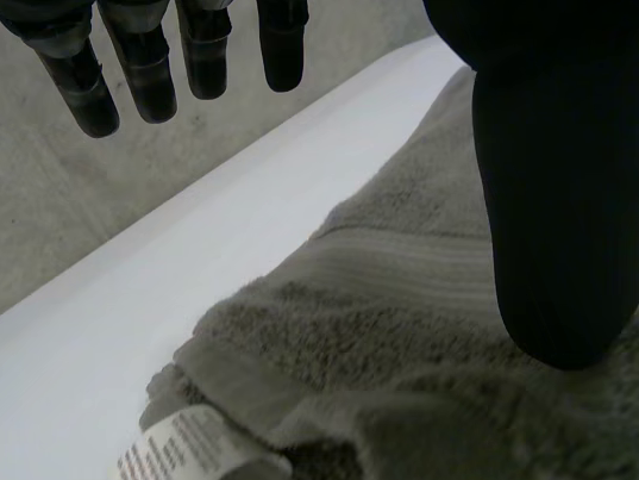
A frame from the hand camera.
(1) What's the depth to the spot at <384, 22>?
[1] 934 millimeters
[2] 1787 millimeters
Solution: 1
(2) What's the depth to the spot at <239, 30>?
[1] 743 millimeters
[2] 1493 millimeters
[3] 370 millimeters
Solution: 1
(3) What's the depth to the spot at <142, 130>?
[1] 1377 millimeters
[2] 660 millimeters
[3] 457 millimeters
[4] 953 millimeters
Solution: 2
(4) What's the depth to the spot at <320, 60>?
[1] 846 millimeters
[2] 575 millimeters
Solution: 1
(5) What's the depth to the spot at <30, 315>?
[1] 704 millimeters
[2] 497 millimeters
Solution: 2
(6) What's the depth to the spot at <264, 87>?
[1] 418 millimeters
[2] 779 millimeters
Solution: 2
